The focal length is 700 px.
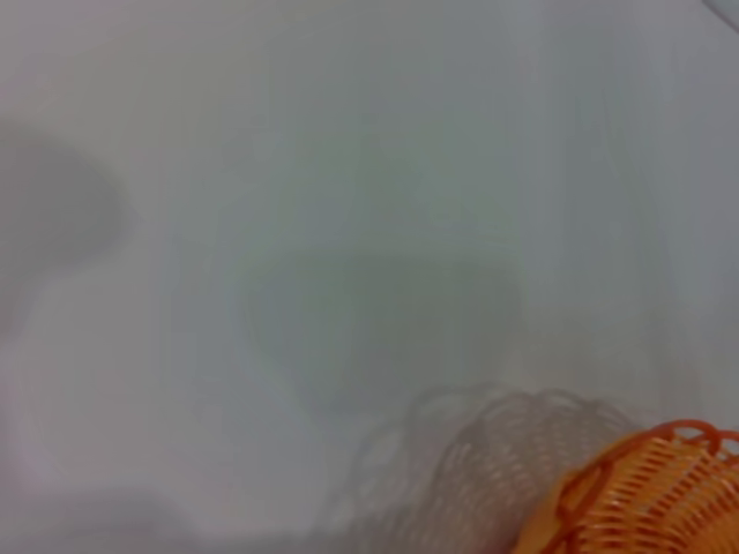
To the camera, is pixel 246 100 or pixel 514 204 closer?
pixel 246 100

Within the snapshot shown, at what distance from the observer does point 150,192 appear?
0.18 metres

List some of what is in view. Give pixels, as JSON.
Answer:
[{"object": "basket", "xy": [647, 498]}]

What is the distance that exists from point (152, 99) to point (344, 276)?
0.248ft

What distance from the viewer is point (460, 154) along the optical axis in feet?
0.87

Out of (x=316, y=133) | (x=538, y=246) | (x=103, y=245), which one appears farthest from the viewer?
(x=538, y=246)

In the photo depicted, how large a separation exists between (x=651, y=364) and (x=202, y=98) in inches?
9.27

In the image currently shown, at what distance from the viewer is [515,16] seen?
308 millimetres

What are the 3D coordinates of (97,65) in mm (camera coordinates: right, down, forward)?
(-68, -55, 183)

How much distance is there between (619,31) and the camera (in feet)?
1.21

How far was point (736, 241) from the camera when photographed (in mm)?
411

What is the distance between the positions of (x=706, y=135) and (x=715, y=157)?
0.047 ft

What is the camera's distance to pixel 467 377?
0.25 metres

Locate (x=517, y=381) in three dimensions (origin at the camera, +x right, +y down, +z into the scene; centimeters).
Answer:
(5.8, 3.8, 26.3)

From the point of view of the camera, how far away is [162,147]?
189 mm

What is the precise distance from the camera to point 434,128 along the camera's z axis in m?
0.26

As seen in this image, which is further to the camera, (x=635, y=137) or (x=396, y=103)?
(x=635, y=137)

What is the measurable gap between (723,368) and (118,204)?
0.32m
